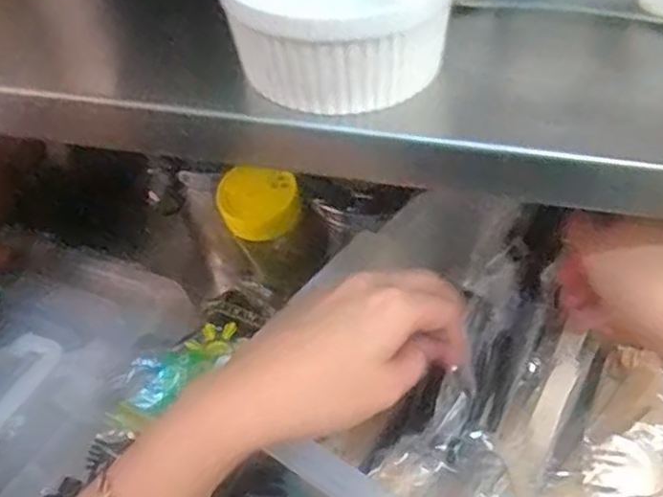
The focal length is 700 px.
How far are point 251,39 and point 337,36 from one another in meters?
0.043

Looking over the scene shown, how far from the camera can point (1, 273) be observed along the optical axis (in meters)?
0.669

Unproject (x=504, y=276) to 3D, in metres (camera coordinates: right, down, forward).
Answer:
(0.099, 0.016, 0.393)

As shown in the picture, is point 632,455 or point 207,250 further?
point 207,250

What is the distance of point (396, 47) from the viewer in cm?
28.4

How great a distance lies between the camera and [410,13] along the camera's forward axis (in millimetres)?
280

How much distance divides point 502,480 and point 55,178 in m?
0.492

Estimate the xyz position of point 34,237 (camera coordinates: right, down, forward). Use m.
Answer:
(-0.275, -0.007, 0.689)

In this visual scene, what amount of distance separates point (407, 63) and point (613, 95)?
13.4 cm

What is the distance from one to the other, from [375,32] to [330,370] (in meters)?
0.141

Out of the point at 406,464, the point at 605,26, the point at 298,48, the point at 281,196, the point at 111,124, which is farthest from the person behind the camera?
the point at 111,124

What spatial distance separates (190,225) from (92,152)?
4.34 inches

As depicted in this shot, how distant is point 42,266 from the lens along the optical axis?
2.245 ft

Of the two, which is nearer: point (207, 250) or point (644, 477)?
point (644, 477)

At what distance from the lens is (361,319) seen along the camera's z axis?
31.6cm

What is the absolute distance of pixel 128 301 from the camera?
688mm

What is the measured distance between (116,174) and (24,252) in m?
0.110

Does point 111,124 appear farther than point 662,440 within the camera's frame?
Yes

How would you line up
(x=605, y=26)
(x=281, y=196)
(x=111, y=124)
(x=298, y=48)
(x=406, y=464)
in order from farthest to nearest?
1. (x=111, y=124)
2. (x=281, y=196)
3. (x=406, y=464)
4. (x=605, y=26)
5. (x=298, y=48)

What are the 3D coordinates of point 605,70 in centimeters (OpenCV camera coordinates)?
(14.1, -9.1, 36.5)

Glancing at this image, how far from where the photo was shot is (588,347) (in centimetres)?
44.5

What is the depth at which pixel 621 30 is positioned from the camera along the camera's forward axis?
0.359m

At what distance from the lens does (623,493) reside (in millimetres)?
369
